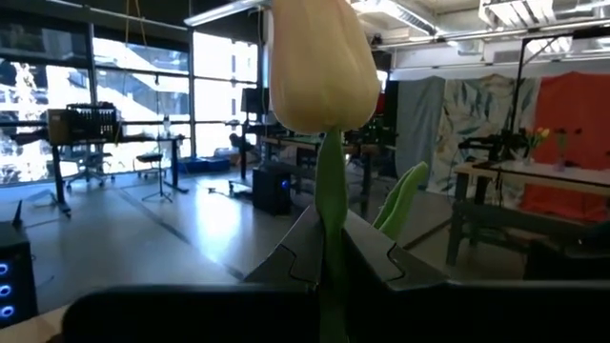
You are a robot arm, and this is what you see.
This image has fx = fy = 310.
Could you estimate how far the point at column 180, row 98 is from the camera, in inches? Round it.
197
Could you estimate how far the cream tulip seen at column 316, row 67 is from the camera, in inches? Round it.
3
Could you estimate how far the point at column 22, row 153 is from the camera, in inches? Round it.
146
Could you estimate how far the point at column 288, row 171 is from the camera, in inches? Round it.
138
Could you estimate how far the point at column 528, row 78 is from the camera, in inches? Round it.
142
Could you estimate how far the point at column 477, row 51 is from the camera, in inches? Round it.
192
